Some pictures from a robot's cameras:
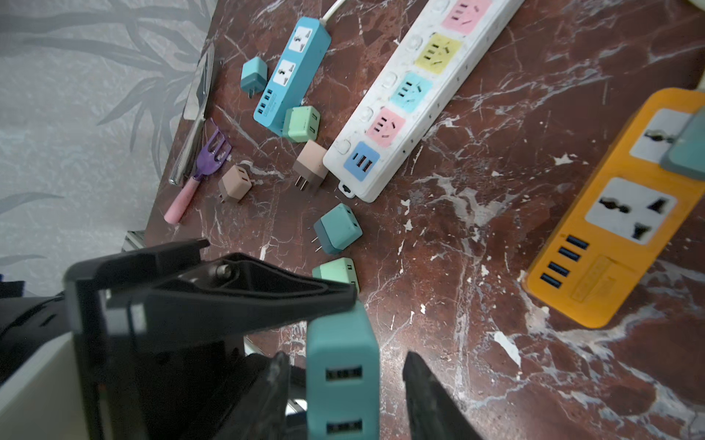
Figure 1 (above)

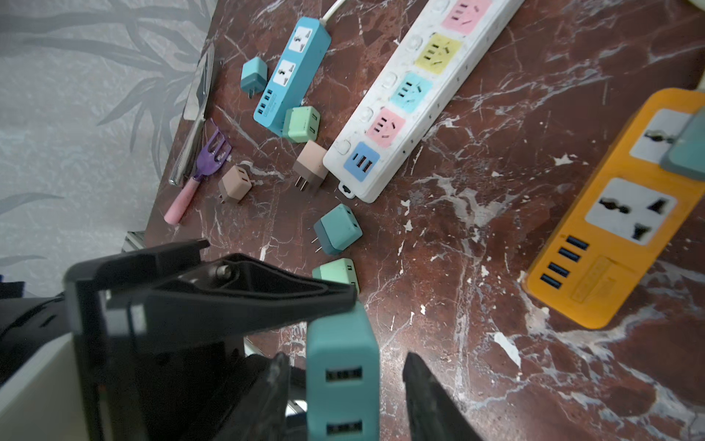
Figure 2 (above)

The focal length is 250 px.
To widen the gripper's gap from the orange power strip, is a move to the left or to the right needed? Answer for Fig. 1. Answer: left
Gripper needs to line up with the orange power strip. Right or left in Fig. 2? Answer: right
